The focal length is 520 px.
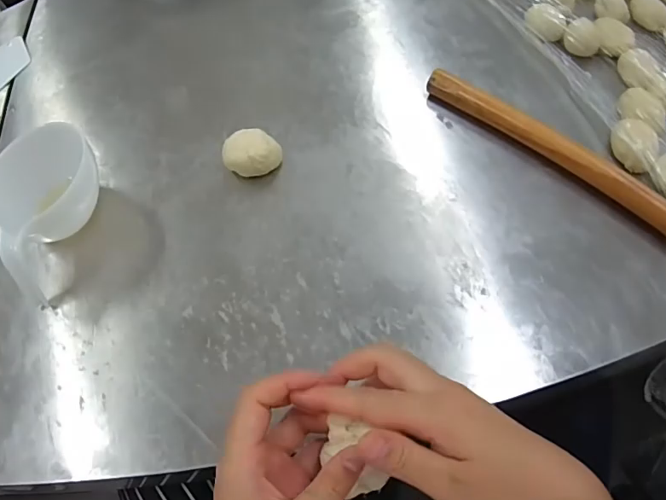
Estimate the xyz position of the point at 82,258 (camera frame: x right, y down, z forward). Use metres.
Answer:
(-0.231, 0.008, 0.446)

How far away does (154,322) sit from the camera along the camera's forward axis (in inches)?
16.09

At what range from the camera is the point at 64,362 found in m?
0.40

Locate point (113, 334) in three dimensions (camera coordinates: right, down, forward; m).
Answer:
(-0.182, 0.072, 0.406)

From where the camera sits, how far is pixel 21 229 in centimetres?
38.8

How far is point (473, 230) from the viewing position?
1.382ft

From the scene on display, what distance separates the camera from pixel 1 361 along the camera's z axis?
401mm

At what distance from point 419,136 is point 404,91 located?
6.0 centimetres

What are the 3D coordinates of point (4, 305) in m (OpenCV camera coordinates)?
(-0.316, 0.055, 0.431)

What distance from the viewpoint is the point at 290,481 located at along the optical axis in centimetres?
27.3

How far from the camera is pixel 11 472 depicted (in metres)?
0.35

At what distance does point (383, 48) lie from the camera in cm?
53.4

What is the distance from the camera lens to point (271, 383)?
0.26 m
